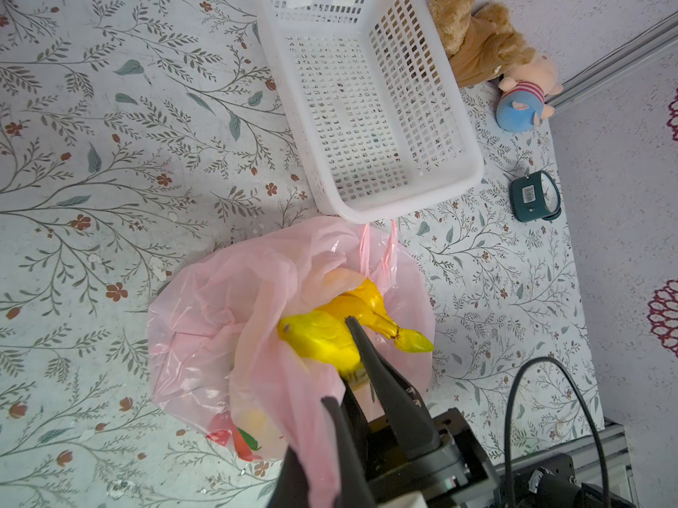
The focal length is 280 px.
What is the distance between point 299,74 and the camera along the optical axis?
0.416 metres

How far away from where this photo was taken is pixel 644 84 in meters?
0.643

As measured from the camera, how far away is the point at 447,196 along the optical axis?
0.388 m

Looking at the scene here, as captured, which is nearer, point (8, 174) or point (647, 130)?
point (8, 174)

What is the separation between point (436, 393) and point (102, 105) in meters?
0.559

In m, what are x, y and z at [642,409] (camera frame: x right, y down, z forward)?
(0.626, 0.300, 0.622)

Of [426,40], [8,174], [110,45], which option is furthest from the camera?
[426,40]

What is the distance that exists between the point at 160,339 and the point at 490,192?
1.929 ft

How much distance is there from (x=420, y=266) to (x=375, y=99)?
0.272 meters

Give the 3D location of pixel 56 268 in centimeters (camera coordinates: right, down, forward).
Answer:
(-27.7, 1.3, 26.5)

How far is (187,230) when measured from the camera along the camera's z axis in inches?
12.69

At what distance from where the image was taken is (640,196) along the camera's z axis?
0.641m

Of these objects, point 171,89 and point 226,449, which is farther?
point 171,89

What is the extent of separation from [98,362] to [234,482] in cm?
18.3

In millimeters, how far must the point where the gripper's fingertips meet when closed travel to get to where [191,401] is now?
254

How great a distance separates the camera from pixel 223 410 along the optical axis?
0.291 metres

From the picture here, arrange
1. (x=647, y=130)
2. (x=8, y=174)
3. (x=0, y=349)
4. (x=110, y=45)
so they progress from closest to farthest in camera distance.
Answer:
(x=0, y=349), (x=8, y=174), (x=110, y=45), (x=647, y=130)

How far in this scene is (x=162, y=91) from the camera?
335 millimetres

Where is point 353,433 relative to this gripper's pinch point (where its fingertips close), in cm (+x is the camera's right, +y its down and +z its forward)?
(1.4, 6.3, 9.6)

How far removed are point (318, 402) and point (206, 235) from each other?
0.951ft

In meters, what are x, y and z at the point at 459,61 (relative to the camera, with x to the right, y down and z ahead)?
(0.202, -0.304, 0.485)

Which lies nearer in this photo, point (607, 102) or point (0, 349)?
point (0, 349)

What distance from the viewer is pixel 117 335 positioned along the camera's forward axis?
0.278m

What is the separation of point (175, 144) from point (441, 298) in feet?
1.417

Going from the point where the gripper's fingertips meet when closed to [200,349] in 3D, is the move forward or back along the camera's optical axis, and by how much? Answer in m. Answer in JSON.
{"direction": "forward", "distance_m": 0.186}

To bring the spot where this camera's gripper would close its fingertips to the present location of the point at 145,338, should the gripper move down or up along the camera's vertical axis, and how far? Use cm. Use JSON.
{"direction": "down", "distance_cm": 3.3}

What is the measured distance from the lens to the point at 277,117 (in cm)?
39.6
